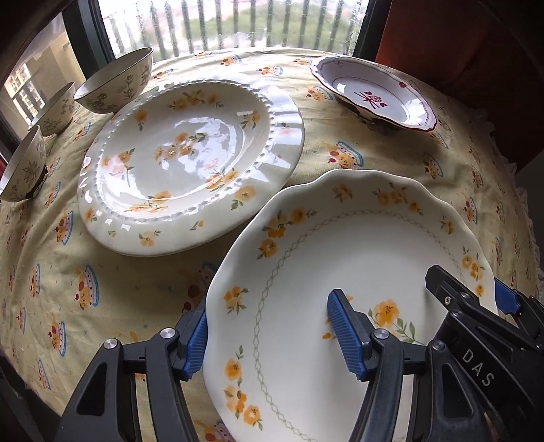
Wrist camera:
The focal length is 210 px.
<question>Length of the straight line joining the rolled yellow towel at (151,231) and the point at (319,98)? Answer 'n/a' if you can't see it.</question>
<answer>n/a</answer>
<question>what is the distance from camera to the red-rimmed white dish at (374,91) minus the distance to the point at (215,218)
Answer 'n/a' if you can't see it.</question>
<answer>10.9 cm.</answer>
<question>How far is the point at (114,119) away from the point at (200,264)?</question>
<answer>It comes to 18.9 cm.</answer>
